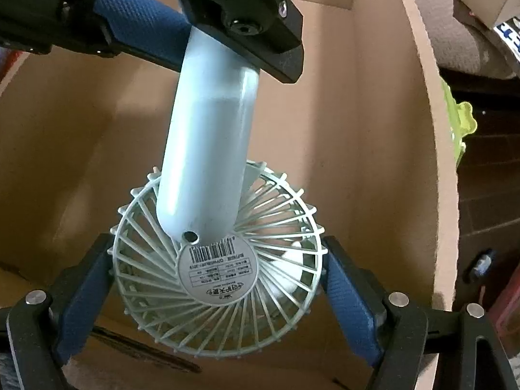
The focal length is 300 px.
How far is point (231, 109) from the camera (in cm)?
7.5
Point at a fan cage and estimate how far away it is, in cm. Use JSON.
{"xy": [263, 300], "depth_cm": 9.1}
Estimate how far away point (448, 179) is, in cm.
9.3
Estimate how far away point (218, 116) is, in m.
0.07
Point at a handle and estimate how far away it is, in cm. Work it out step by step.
Location: (210, 137)
Opposite edges: (169, 132), (247, 145)
Span in pixels = sqrt((247 - 169)^2 + (145 - 132)^2) = 79 px
Actual span: about 2.1 cm
Distance from the camera = focal length * actual span / span in pixels = 300 * 2.1 / 79 = 8.0 cm
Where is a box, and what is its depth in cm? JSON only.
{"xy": [393, 137], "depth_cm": 15.3}
